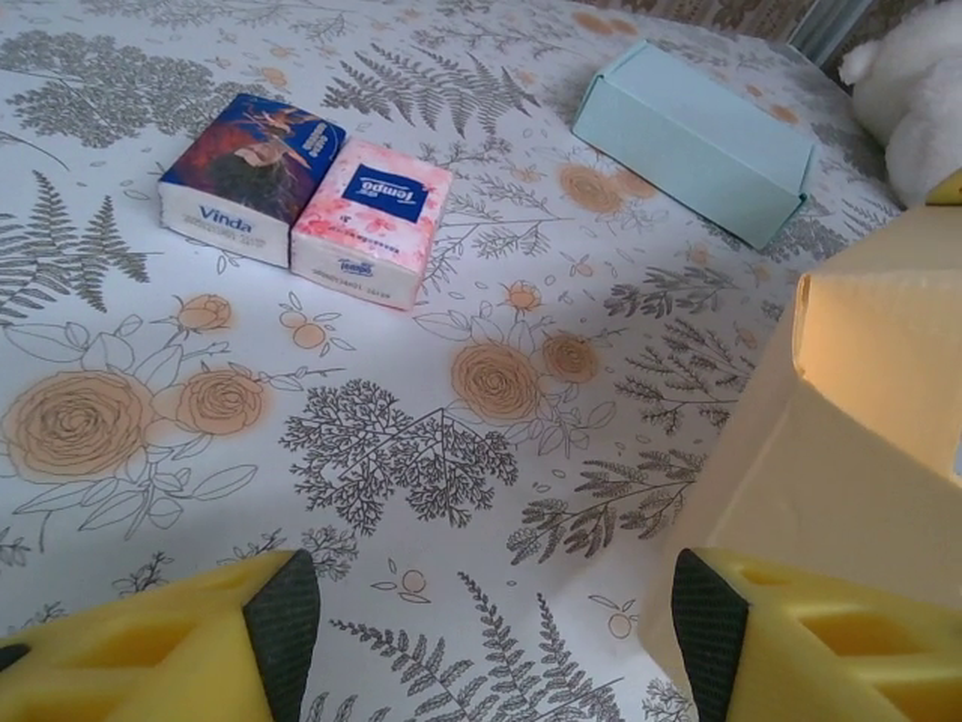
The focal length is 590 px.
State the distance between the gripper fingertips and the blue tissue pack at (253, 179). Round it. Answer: about 20 cm
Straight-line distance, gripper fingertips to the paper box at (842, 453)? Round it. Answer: about 7 cm
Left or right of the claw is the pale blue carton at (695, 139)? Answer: right
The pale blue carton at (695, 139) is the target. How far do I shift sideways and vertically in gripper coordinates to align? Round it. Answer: right by 13 cm, up by 4 cm
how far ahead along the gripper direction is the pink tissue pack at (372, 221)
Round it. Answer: about 17 cm
